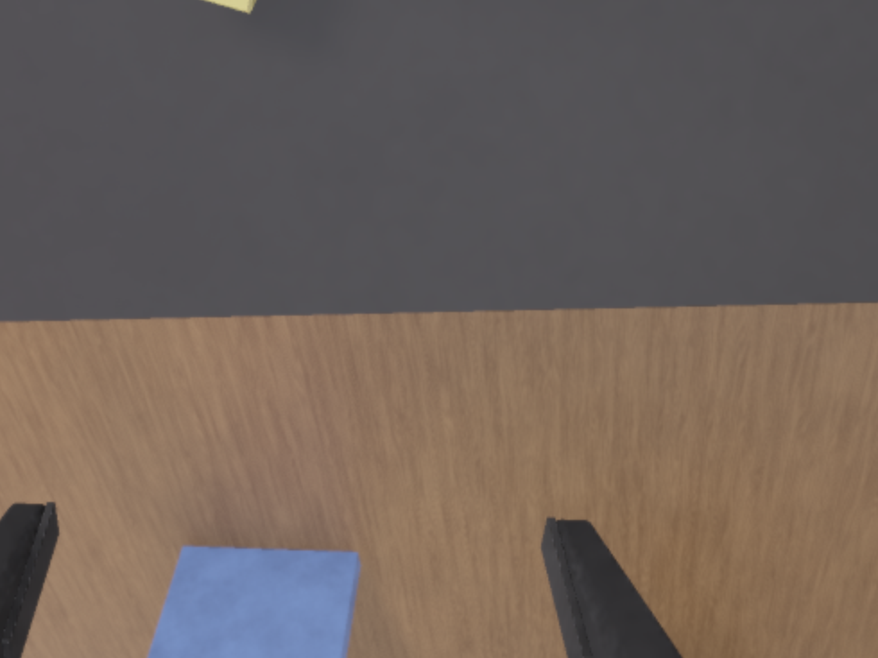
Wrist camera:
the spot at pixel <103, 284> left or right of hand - Left.
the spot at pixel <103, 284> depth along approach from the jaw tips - 215 millimetres.
